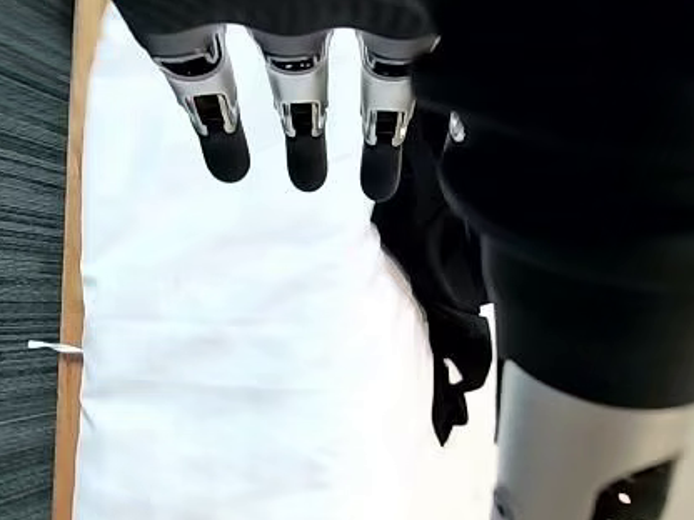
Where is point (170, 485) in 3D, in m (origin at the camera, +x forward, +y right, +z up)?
(0.389, -0.129, -0.167)

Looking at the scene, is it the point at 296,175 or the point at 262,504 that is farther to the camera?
the point at 262,504

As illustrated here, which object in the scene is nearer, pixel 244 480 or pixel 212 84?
pixel 212 84

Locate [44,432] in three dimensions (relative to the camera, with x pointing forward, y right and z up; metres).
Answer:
(0.777, -0.437, -0.251)

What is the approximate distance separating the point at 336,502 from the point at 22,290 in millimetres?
592

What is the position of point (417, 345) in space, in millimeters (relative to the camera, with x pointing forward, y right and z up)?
(454, 63, -76)

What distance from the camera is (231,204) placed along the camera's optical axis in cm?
38.1

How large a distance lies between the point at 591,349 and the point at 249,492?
0.37m

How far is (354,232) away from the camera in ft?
1.23

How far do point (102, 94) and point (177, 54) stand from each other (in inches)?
12.85

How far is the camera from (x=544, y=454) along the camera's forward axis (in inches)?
2.84

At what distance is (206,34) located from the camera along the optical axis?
0.12 m

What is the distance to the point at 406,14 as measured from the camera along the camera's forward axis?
0.08 metres

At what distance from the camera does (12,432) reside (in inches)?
29.16

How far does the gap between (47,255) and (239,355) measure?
539 millimetres

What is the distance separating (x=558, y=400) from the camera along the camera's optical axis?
2.63 inches

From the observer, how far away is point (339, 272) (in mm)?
373

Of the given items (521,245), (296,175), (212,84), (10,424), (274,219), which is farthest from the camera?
(10,424)

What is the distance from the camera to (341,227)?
0.37 m

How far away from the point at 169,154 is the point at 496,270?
36.7cm

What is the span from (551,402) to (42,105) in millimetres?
870

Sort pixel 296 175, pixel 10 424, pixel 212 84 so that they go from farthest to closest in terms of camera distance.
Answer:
pixel 10 424 > pixel 296 175 > pixel 212 84

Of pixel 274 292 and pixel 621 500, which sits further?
pixel 274 292
